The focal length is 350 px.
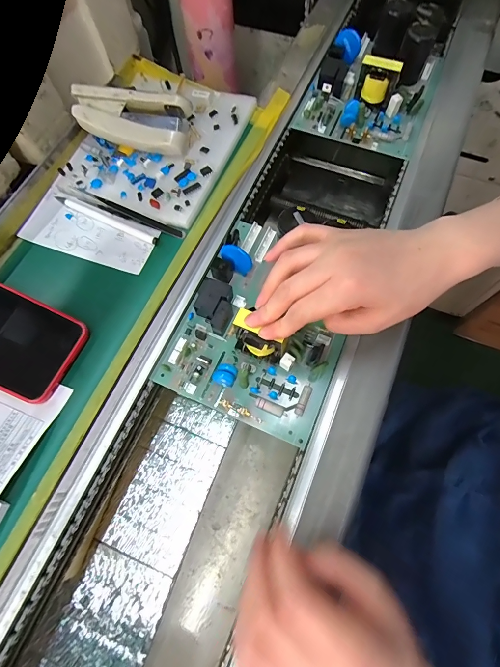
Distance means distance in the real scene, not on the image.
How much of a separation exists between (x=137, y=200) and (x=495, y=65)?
652 mm

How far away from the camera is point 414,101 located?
15.62 inches

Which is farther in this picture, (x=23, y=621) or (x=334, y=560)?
(x=23, y=621)

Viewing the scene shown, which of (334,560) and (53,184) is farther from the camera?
(53,184)

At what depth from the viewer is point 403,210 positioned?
1.162 feet

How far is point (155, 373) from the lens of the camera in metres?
0.307

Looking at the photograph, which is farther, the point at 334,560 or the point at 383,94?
the point at 383,94

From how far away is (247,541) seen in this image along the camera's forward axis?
0.349 metres

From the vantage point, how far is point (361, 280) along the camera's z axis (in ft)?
0.717

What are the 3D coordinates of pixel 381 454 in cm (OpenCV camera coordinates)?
(16.0, 14.7, 42.4)

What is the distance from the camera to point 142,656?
312 millimetres

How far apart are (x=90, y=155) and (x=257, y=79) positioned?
1.330ft

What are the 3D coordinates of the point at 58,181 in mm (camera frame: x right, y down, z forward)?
(-201, -160, 367)

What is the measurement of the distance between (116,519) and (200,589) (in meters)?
0.107

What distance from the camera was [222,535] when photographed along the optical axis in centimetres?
35.3

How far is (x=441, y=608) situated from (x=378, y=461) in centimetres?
14.6

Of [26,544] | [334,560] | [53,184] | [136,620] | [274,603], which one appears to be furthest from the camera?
[53,184]

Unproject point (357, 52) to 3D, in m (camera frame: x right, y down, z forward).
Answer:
(0.132, -0.346, 0.428)

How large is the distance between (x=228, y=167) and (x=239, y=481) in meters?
0.335

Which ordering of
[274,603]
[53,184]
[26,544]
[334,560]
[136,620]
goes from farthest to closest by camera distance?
[53,184] > [136,620] > [26,544] > [334,560] > [274,603]

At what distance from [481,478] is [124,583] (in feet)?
1.165

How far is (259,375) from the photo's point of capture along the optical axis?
0.307 m

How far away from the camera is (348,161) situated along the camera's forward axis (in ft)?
1.558
